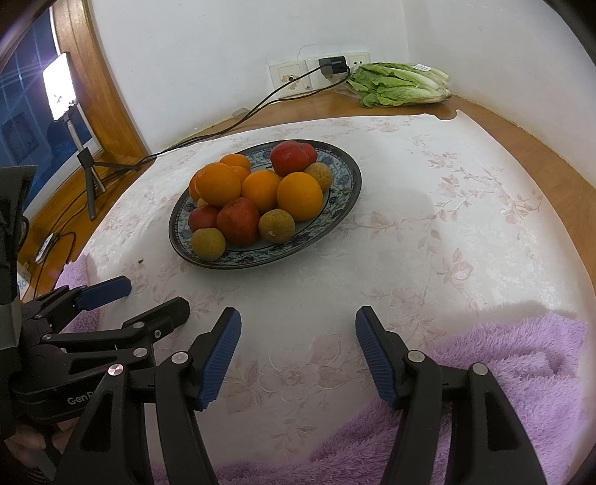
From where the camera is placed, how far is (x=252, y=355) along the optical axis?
121 mm

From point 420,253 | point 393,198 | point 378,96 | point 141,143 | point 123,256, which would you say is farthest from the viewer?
point 141,143

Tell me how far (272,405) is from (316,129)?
320mm

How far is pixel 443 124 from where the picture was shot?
0.866ft

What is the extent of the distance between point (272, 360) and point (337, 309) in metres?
0.047

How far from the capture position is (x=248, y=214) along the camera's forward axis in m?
0.155

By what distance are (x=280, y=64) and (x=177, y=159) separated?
1.044ft

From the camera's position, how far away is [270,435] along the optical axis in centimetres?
8.8

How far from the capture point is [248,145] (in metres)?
0.310

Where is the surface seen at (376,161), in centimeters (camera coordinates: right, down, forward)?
(8.0, -8.4, 22.2)

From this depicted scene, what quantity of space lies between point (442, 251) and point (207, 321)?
0.166 metres

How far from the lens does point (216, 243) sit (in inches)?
5.92

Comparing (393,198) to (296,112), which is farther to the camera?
(296,112)

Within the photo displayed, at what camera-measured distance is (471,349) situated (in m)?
0.078

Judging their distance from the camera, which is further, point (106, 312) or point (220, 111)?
point (220, 111)

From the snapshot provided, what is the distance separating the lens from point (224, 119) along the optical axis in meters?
0.474

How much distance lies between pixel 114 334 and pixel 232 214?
0.106 metres

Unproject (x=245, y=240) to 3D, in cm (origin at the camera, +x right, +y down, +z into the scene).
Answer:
(-3.6, -0.2, 15.9)

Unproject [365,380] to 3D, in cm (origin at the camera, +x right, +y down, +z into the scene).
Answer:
(3.4, 6.9, 10.0)

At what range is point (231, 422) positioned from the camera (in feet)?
0.312

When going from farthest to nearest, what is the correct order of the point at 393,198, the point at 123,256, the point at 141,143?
the point at 141,143 → the point at 123,256 → the point at 393,198

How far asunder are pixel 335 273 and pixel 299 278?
0.023 metres

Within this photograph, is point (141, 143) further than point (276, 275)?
Yes
